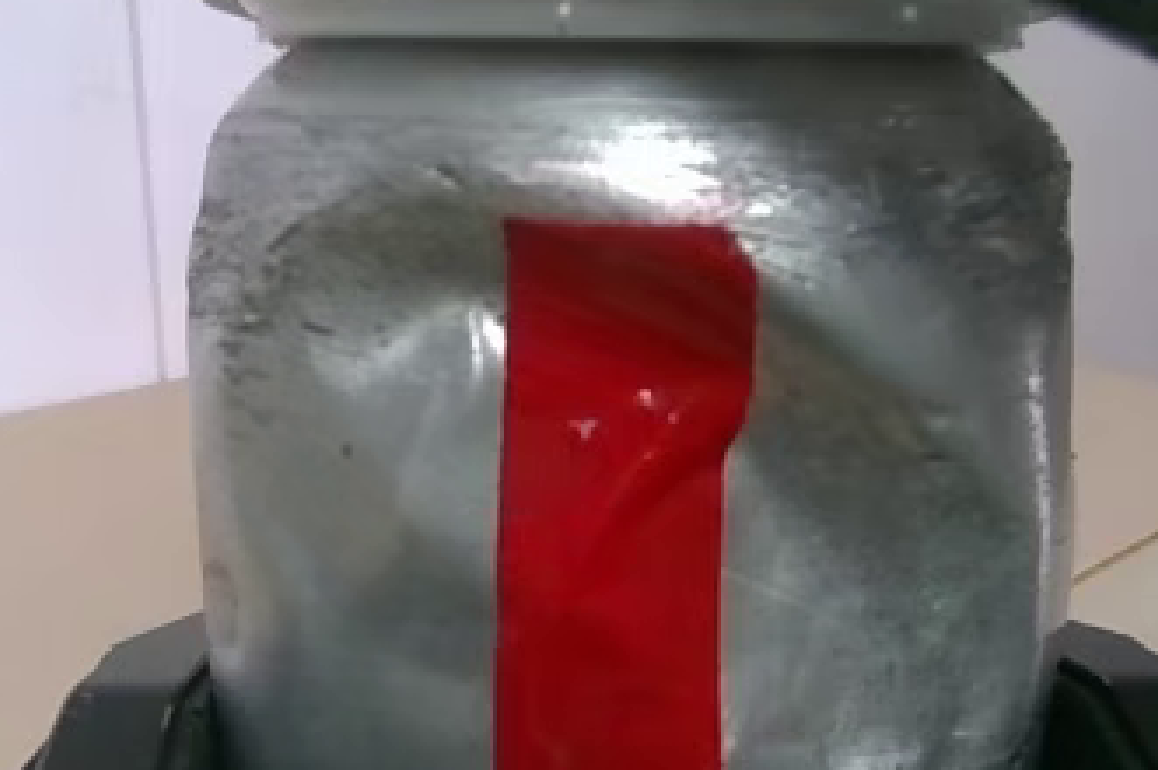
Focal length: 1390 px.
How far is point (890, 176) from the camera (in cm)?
6.3
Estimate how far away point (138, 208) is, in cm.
60.2
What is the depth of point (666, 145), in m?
0.062
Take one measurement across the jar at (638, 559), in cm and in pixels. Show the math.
Real span ≈ 4.6 cm
Edges: (209, 567), (1062, 552)
Apparent span = √((1062 − 209)² + (567 − 552)²) = 853 px
